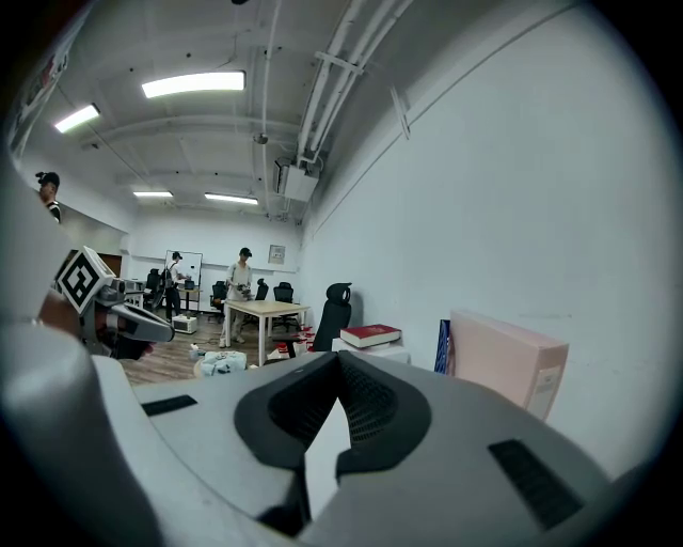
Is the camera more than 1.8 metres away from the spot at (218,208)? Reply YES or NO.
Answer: YES
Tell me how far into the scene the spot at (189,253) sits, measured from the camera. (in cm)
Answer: 387.0 centimetres
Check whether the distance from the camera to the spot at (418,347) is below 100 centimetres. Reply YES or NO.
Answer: YES
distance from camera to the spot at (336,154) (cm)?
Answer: 228.2 centimetres
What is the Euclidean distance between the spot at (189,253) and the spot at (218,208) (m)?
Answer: 1.691 metres
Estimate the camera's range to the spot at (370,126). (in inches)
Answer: 53.2 inches
